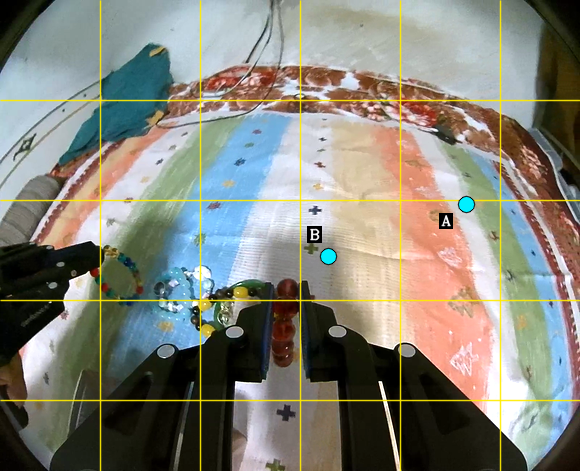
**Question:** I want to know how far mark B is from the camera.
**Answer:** 0.241 metres

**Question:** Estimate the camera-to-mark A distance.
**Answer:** 0.301 metres

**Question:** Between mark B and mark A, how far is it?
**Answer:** 0.289 metres

